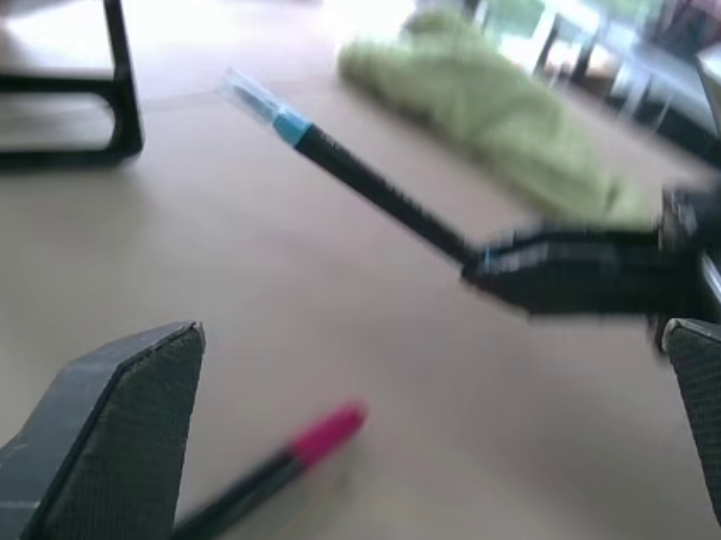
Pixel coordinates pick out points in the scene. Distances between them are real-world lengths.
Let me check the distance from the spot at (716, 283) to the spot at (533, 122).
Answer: 26.7 cm
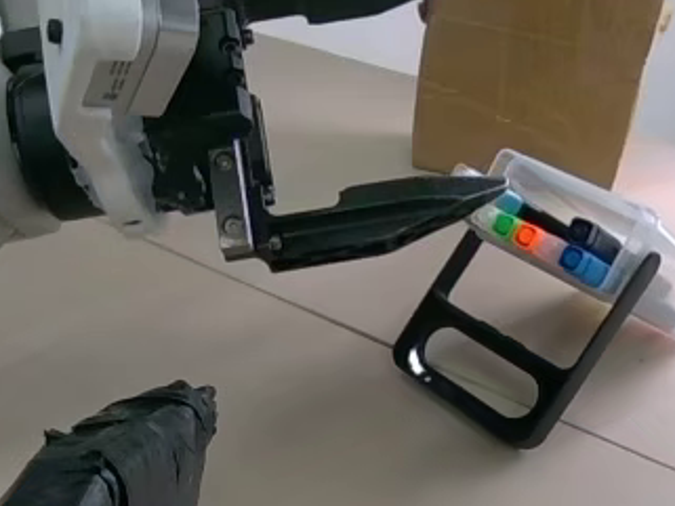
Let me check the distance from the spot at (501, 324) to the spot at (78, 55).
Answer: 24.5 cm
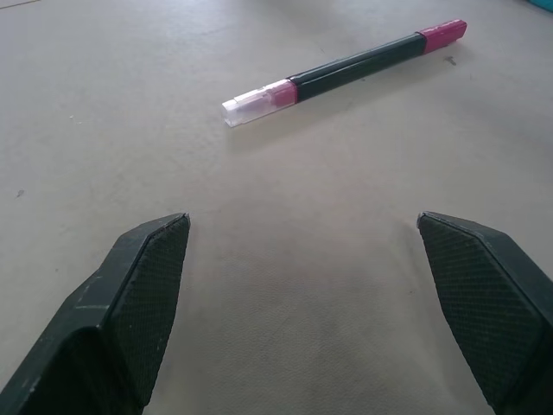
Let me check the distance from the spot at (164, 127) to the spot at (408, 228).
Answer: 10.5 cm
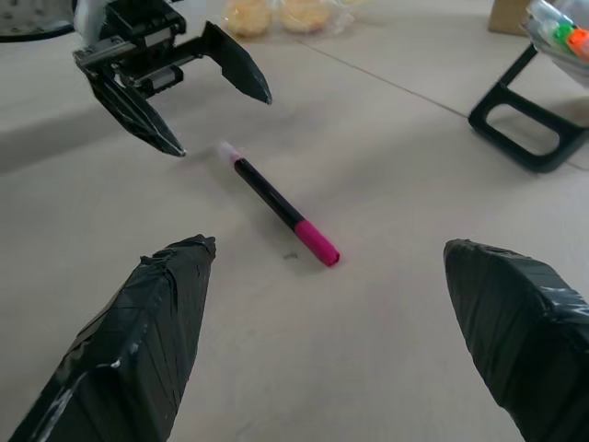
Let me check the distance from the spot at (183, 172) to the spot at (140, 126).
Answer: 4.3 cm
